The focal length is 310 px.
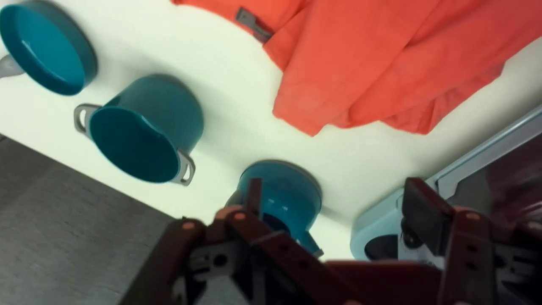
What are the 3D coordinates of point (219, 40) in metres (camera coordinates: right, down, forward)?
(-0.056, -0.121, 0.332)

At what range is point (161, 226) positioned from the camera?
2.889 feet

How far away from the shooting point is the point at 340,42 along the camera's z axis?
273mm

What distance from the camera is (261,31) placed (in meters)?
0.305

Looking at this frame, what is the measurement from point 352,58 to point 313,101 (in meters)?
0.054

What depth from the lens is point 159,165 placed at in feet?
1.352

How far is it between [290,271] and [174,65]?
340mm

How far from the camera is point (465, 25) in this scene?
0.225m

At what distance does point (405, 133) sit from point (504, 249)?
0.247m

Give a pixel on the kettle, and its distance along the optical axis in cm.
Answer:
[292, 195], 40.4 cm

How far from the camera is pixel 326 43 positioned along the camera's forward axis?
0.887ft

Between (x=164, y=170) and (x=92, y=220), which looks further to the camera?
(x=92, y=220)

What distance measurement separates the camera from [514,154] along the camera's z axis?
0.884ft

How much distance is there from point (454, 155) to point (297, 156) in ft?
0.597

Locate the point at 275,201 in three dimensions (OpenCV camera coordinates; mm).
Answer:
(4, 61, 397)

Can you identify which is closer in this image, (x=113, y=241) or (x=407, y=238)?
(x=407, y=238)

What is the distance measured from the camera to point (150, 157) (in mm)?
422

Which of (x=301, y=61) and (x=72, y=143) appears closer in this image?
(x=301, y=61)
